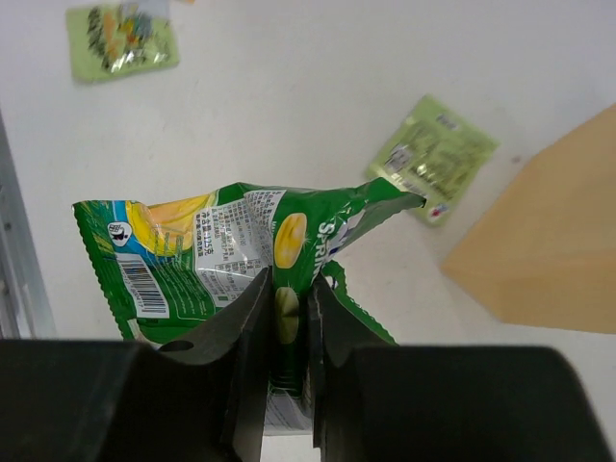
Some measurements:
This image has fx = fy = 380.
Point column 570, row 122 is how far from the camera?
approximately 386 mm
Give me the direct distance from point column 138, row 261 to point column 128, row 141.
approximately 265 mm
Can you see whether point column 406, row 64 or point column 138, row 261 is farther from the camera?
point column 406, row 64
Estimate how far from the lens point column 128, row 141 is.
approximately 381 mm
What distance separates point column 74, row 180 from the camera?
approximately 375 mm
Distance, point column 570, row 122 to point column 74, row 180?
approximately 510 mm
